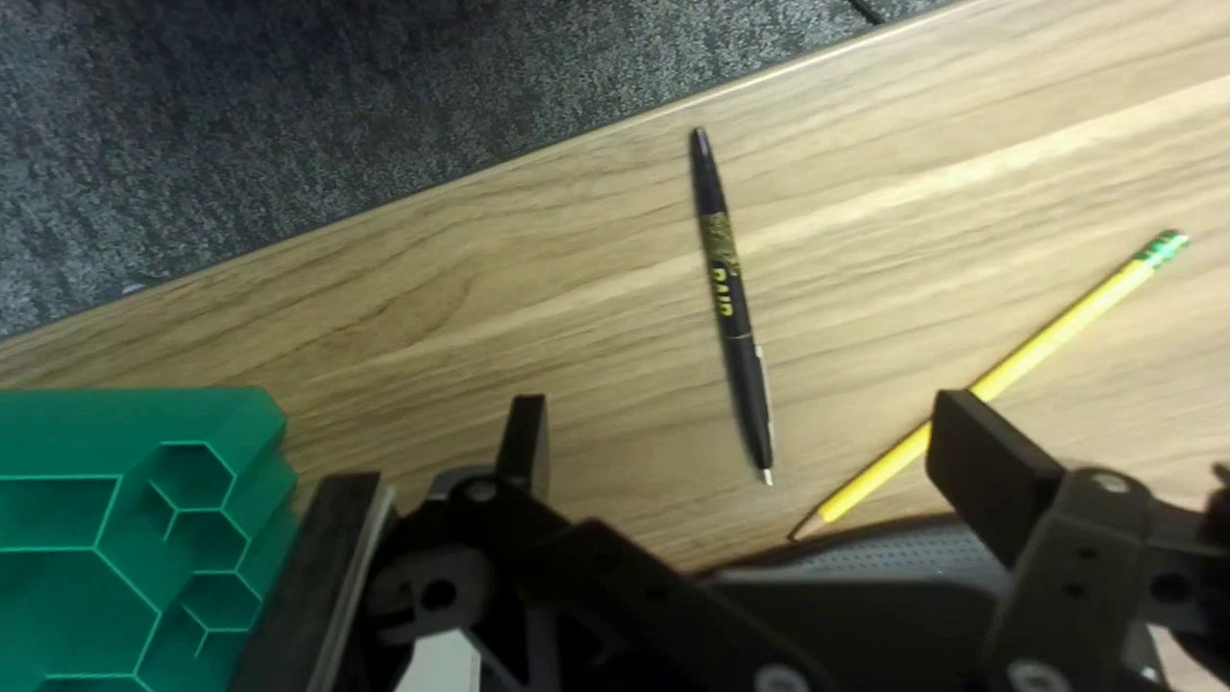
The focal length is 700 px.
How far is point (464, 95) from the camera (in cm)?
97.2
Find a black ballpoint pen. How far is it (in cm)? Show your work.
Position in the image: (729, 306)
Edges: (694, 128), (769, 486)
Size in the image = √((769 - 694)² + (486 - 128)²) = 366 px
Actual size ≈ 13.6 cm
Distance = focal length · actual size / size in the image = 700 · 13.6 / 366 = 26.0 cm
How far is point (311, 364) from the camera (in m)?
0.264
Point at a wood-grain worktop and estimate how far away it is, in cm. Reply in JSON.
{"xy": [413, 327], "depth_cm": 25.8}
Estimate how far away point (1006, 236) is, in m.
0.242
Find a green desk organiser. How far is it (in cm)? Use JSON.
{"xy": [140, 432], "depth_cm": 23.4}
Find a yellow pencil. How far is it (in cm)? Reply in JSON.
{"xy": [1037, 344], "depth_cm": 25.2}
